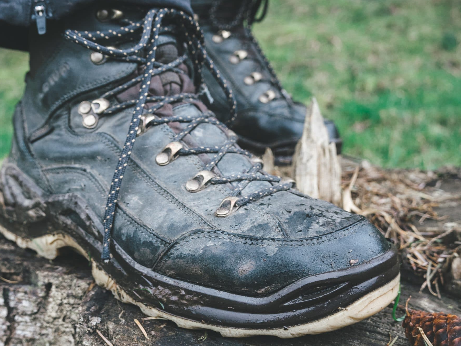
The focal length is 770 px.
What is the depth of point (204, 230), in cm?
47.9
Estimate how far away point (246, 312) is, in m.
0.45
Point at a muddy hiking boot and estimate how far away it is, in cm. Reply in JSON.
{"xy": [175, 188], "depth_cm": 50.2}
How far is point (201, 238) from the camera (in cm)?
47.6
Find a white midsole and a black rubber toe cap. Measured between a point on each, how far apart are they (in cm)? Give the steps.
White midsole: at (301, 329), depth ≈ 44.9 cm
Black rubber toe cap: at (268, 258), depth ≈ 45.6 cm
Gap across the image ≈ 4.5 cm
Depth gap = 45.6 − 44.9 = 0.7 cm
Straight-line distance = √(gap across the image² + depth gap²) = √(4.5² + 0.7²) = 4.6 cm
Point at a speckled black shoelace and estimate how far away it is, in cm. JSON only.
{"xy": [153, 103], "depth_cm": 53.1}
